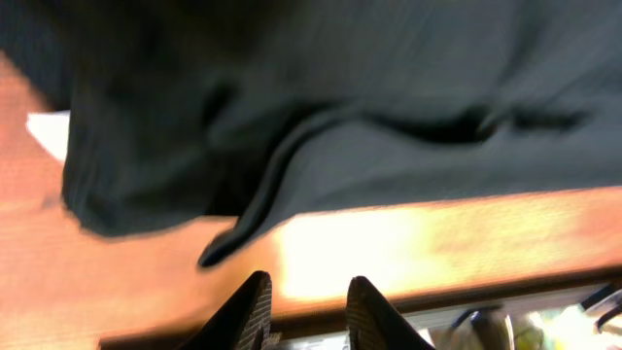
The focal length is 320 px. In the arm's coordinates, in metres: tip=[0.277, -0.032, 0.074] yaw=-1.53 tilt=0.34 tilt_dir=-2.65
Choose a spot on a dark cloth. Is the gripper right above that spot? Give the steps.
Dark cloth: pixel (266, 111)
Going straight down, the gripper lands at: (284, 125)
Offset right in the picture ~ -0.009 m
Offset up in the picture ~ 0.009 m
Picture right, in the arm's axes = (cos(yaw), sin(yaw)) = (cos(-1.53), sin(-1.53)) = (0.041, -0.999)
Picture up, in the arm's axes = (-sin(yaw), cos(yaw)) = (0.999, 0.041)
Move = offset right * picture right + offset up * picture up = -0.009 * (0.041, -0.999) + 0.009 * (0.999, 0.041) = (0.009, 0.009) m
Target = tip + move = (0.277, -0.032) + (0.009, 0.009) = (0.286, -0.023) m
Distance to move = sqrt(0.009**2 + 0.009**2) = 0.013 m
Lined up (within 0.02 m)? 0.013 < 0.02, so yes
